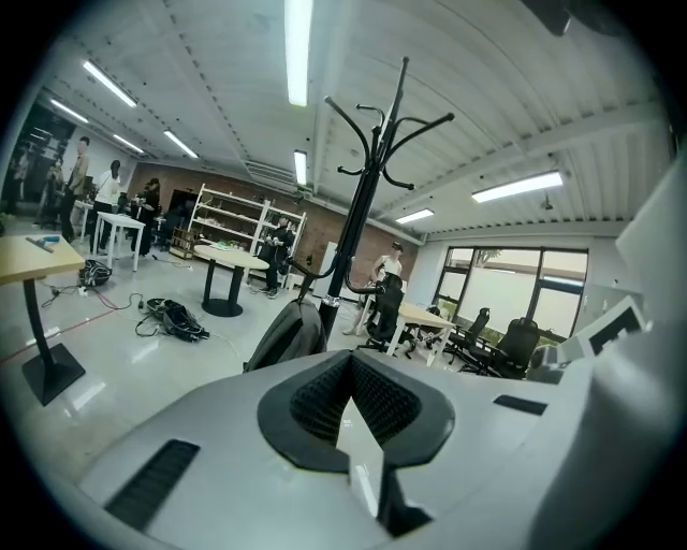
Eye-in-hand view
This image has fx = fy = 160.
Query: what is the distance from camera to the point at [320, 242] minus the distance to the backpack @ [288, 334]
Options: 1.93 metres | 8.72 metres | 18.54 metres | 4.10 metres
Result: 4.10 metres
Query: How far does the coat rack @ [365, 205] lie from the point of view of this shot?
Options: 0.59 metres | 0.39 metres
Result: 0.39 metres
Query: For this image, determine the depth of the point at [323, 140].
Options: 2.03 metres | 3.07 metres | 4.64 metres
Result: 2.03 metres
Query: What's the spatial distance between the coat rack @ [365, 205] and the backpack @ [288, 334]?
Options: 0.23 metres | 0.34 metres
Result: 0.34 metres
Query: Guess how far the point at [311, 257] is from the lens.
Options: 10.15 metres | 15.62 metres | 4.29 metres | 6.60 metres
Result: 4.29 metres
